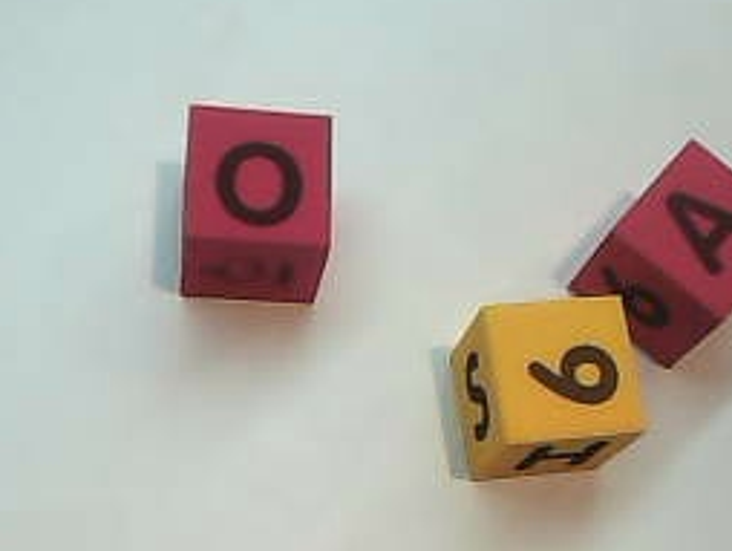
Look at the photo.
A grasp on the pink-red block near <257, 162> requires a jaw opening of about 0.049m.
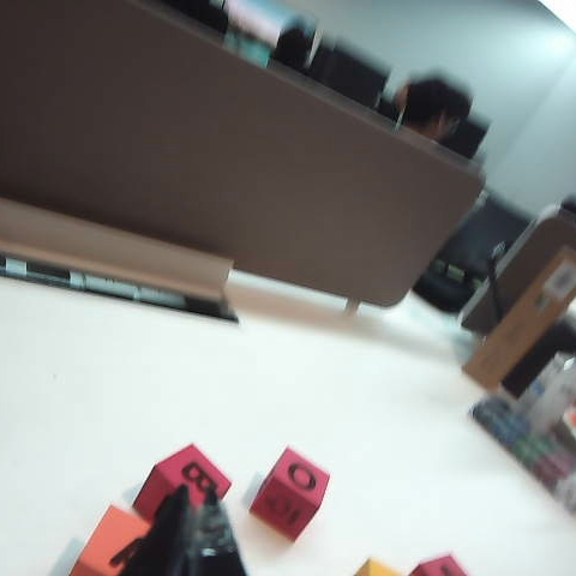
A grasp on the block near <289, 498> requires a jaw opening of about 0.053m.
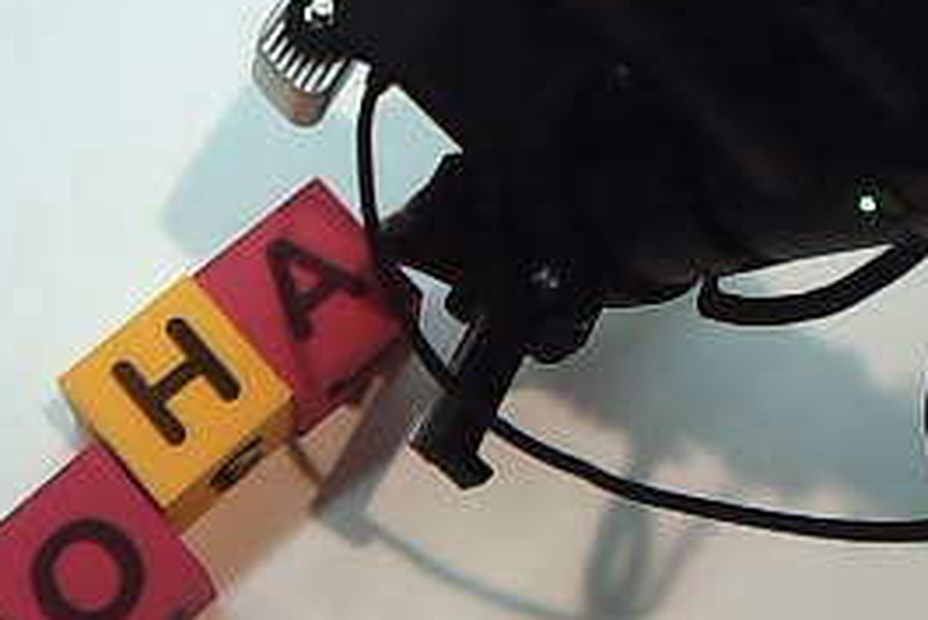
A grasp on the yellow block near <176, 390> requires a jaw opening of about 0.050m.
